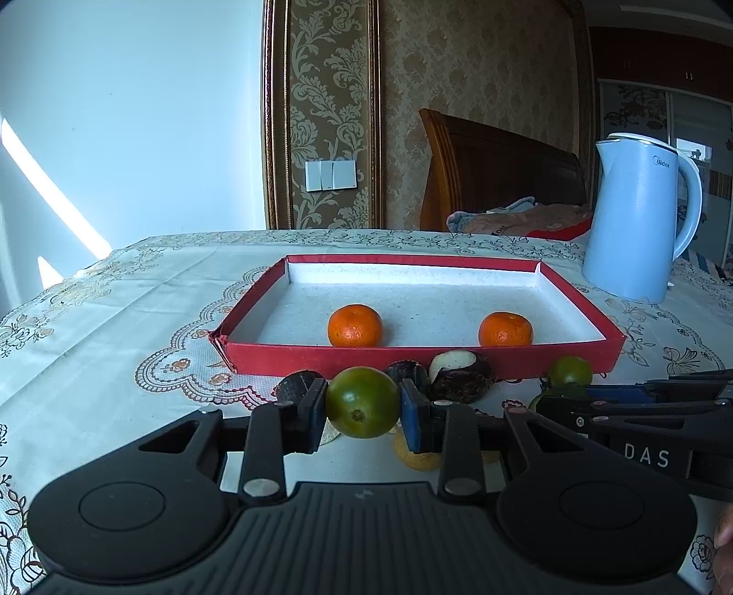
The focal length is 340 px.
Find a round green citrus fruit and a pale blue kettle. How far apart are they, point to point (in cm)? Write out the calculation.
Round green citrus fruit: pixel (362, 397), depth ≈ 13.2 cm
Pale blue kettle: pixel (635, 242), depth ≈ 35.5 cm
Difference in the image plane ≈ 39.3 cm
Depth difference = 35.5 − 13.2 = 22.3 cm
Total distance = √(difference in the image plane² + depth difference²) = √(39.3² + 22.3²) = 45.2 cm
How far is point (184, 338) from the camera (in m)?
0.292
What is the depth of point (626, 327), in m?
0.297
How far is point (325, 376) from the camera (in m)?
0.237
